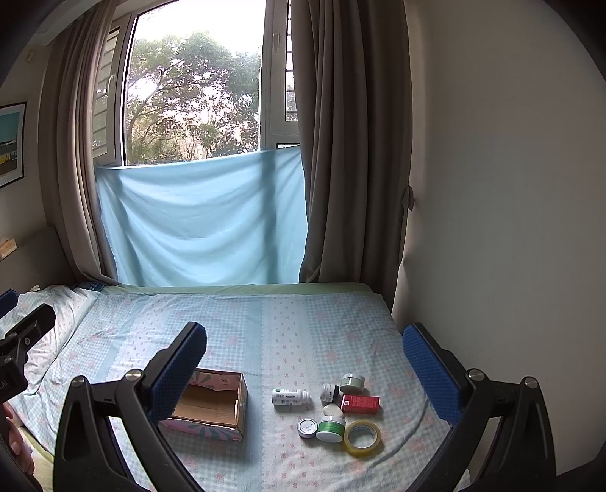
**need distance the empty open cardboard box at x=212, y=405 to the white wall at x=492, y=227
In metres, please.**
About 0.976 metres.

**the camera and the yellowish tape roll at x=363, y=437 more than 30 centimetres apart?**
Yes.

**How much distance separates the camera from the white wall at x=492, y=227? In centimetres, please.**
Around 50.6 centimetres.

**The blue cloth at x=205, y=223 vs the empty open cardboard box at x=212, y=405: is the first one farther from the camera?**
Yes.

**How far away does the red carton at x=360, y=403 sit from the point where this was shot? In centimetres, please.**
Maybe 53.8 centimetres.

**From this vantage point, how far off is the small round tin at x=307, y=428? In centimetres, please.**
Roughly 48.4 centimetres from the viewpoint.

